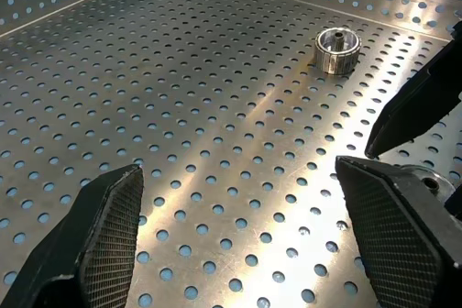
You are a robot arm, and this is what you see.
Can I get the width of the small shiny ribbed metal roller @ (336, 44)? 3.4 cm
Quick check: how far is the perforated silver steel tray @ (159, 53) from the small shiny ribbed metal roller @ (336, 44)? 15.5 cm
